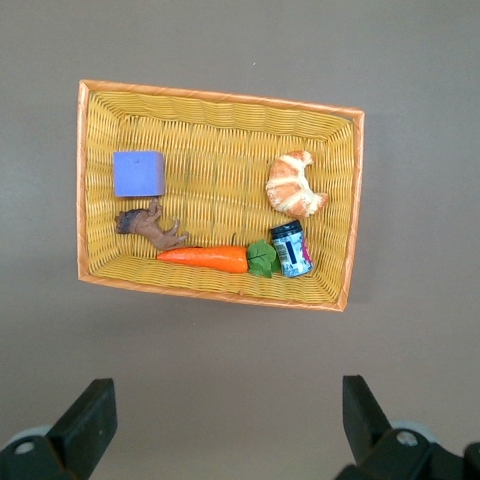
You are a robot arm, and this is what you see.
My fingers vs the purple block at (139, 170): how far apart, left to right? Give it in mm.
149 mm to the left.
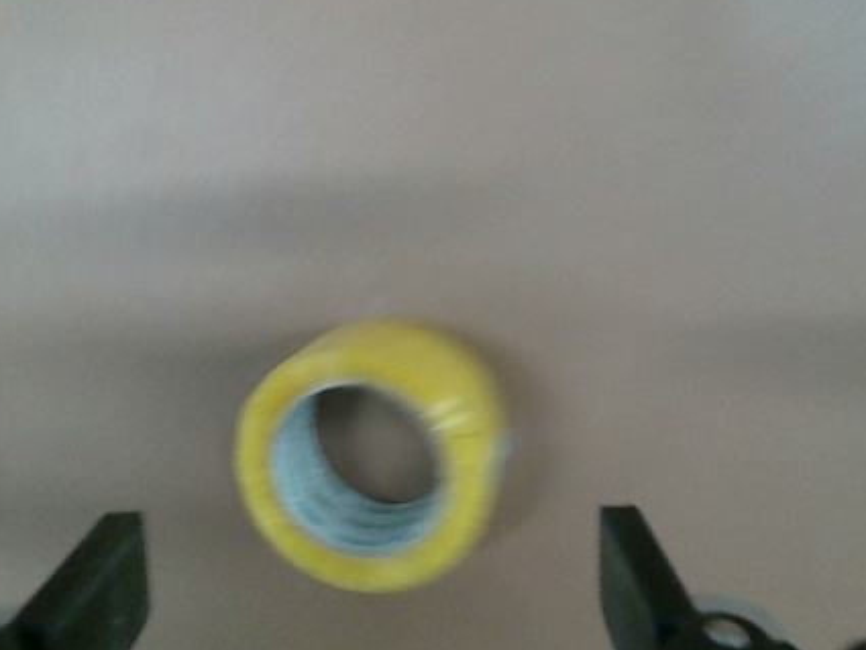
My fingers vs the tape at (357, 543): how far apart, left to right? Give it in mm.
18 mm to the left.
